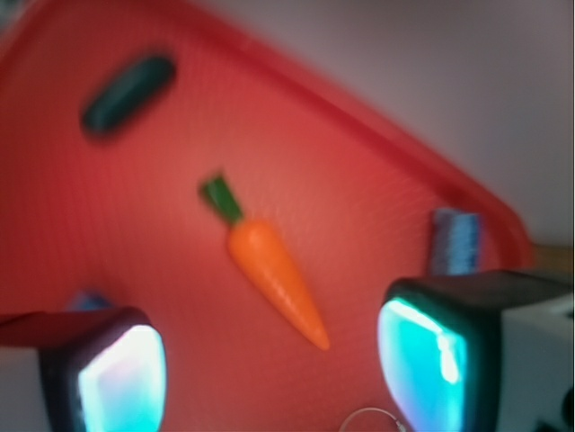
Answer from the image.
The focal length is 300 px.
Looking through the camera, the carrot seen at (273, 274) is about 17.1 cm away.
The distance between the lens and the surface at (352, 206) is 19.8 cm.
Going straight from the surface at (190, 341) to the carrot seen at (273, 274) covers 6.9 cm.
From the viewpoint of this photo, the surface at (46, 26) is 17.6 cm away.
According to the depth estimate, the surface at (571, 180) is 22.4 cm from the camera.
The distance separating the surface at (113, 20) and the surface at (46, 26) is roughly 4.6 cm.
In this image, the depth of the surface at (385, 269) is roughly 19.9 cm.
